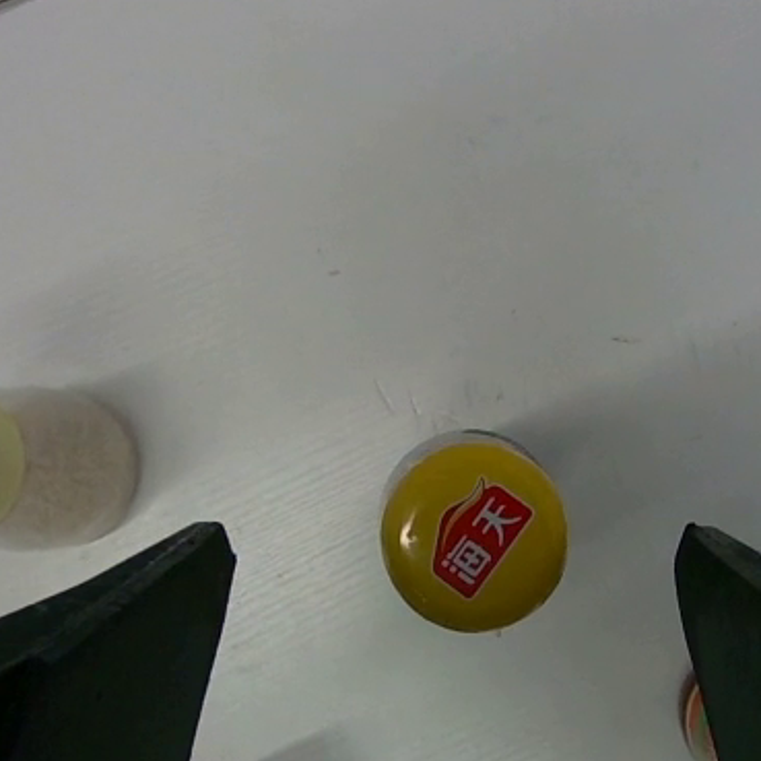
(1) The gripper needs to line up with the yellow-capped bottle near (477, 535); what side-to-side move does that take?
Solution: 0.2 inches to the right.
